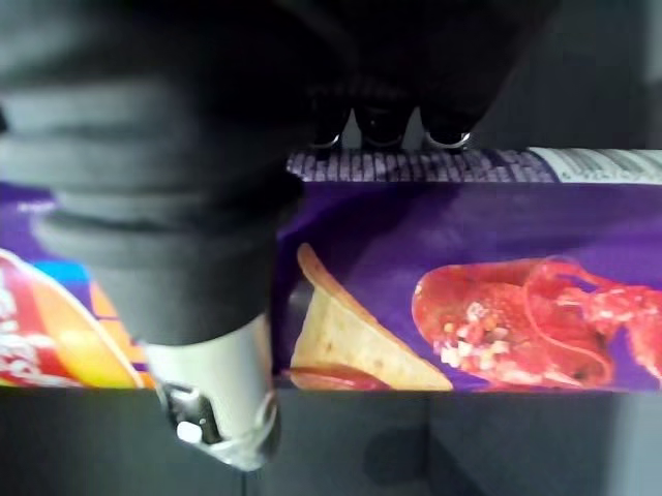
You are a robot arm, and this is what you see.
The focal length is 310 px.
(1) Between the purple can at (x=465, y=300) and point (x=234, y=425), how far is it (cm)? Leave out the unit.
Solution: 6.4
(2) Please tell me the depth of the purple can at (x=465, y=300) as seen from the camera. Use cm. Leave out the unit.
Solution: 7.9
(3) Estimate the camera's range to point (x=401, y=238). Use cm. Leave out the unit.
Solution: 7.9
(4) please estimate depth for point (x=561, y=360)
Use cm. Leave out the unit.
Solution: 8.2
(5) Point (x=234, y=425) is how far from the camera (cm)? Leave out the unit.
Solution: 7.3
